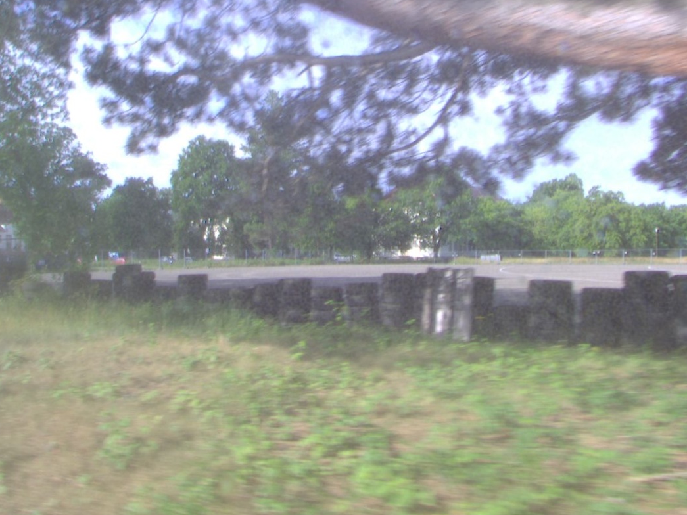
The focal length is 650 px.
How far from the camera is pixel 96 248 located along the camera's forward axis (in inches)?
561

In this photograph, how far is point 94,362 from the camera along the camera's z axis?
7156 mm

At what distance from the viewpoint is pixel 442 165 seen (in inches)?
402

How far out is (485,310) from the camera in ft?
34.7

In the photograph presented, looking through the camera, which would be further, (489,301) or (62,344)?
(489,301)

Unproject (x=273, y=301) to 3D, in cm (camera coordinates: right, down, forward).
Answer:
(-134, 81, 1219)

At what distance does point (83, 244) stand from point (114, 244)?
89 cm

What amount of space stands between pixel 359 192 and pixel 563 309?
141 inches

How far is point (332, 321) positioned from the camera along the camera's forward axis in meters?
11.5

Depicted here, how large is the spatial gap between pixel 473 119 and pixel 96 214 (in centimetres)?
866

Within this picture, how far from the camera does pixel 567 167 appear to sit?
31.7ft

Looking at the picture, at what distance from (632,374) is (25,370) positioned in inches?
246

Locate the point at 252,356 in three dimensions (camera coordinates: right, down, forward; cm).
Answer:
(-104, 109, 735)

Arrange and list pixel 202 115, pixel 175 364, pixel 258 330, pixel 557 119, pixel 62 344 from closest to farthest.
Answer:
pixel 175 364 → pixel 62 344 → pixel 557 119 → pixel 258 330 → pixel 202 115

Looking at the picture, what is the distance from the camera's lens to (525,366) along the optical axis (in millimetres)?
7003

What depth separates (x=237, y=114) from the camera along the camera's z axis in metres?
9.76

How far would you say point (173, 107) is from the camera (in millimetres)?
10085

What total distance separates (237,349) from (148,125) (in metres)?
4.23

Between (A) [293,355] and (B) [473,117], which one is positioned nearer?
(A) [293,355]

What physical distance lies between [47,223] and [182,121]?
16.2ft

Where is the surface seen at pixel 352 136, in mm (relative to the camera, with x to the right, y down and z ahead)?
(123, -1658, 9197)

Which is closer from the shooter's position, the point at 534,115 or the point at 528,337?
the point at 534,115

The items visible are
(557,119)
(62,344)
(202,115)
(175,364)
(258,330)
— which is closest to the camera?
(175,364)
